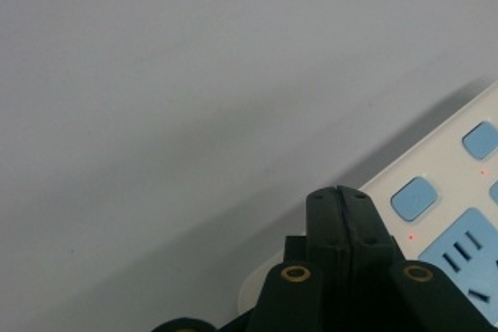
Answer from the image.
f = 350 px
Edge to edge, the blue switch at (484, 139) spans 0.011 metres.
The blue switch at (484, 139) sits 0.147 metres from the camera.
